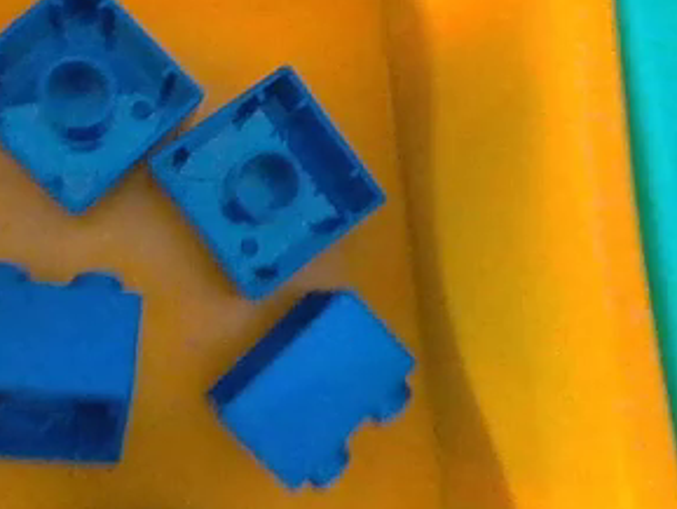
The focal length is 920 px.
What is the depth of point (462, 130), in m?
0.164
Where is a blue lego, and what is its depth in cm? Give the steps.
Location: (76, 90)
Edge pixels: (14, 24), (139, 157)
Size in the image = √((139 - 14)² + (157 - 24)²) = 183 px
Real size ≈ 3.1 cm
Distance = focal length × real size / size in the image = 920 × 3.1 / 183 = 15.6 cm
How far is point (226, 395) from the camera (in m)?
0.161
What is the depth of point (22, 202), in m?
0.177
